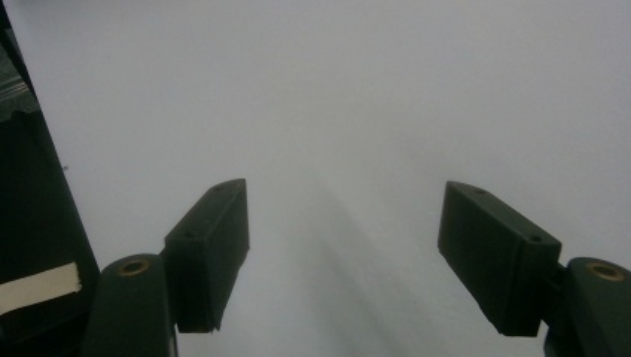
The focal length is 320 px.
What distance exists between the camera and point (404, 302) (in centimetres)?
15.9

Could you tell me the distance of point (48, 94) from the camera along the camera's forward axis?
0.229m

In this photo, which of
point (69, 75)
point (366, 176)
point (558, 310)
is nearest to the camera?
point (558, 310)

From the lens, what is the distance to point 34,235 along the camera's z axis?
0.253 metres

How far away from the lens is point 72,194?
19.2 cm

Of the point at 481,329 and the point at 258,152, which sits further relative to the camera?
the point at 258,152

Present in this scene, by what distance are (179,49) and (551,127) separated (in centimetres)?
26.9

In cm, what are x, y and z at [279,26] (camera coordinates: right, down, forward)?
(-2.9, -12.2, 25.9)

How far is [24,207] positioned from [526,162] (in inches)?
14.78

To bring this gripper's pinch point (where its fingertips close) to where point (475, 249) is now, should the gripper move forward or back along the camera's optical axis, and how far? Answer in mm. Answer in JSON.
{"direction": "back", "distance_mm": 29}

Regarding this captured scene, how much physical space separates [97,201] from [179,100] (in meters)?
0.084

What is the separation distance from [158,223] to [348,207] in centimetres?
10.8

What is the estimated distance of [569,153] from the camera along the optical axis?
19.8 centimetres

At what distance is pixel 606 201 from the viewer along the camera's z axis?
7.19 inches

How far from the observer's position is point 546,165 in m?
0.194

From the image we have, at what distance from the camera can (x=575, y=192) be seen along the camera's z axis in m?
0.186

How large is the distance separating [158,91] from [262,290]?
0.160m

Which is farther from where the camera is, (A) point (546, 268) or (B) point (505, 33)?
(B) point (505, 33)

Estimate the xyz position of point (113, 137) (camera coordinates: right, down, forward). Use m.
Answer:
(-0.132, -0.027, 0.211)

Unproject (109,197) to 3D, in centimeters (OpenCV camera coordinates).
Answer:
(-12.1, 1.1, 19.0)

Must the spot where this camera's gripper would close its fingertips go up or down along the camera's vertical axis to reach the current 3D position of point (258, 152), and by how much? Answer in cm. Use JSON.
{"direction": "up", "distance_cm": 2.3}

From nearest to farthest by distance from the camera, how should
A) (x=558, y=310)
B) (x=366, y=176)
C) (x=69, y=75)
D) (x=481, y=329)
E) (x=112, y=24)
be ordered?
(x=558, y=310) < (x=481, y=329) < (x=366, y=176) < (x=69, y=75) < (x=112, y=24)

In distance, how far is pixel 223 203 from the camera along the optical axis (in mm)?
86

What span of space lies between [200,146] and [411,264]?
14.4cm

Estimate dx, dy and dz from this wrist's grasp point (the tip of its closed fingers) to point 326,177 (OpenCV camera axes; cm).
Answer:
(-0.2, -0.7, 8.0)

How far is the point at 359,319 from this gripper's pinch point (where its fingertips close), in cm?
7.7

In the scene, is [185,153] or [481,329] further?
[185,153]
